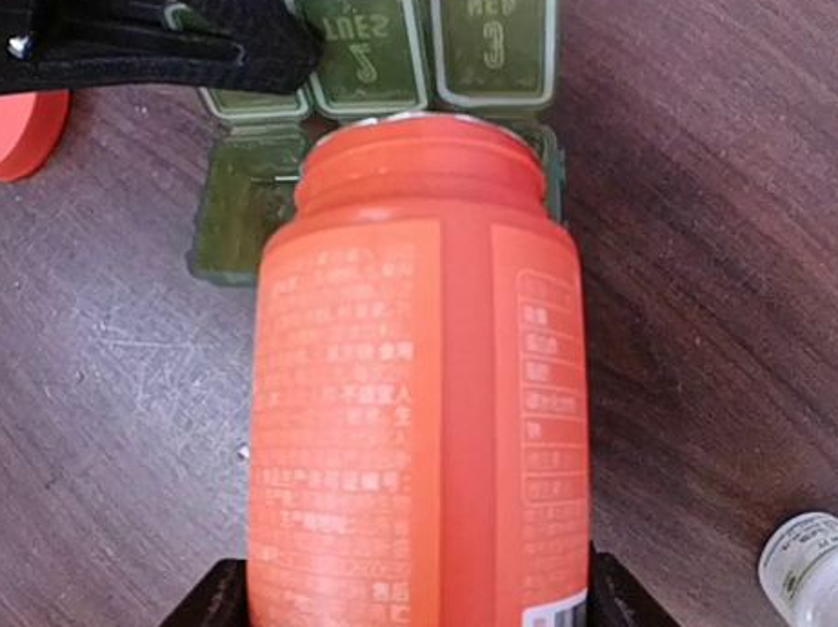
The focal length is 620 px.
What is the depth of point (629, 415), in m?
0.150
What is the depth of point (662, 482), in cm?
14.6
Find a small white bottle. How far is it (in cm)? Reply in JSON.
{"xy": [835, 586], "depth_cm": 10.1}
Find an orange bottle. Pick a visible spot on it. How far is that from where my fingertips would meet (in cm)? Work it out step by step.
Where the fingertips would meet: pixel (415, 589), depth ≈ 9.2 cm
Orange bottle: pixel (419, 558), depth ≈ 6.6 cm
Ahead = object depth − fingertip depth = 6.6 − 9.2 = -2.6 cm
Right of the fingertips ≈ 0.0 cm
Down from the fingertips ≈ -2.0 cm
Straight-line distance = √(ahead² + right² + down²) = √((-2.6)² + 0.0² + (-2.0)²) = 3.3 cm
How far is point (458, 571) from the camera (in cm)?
6.6
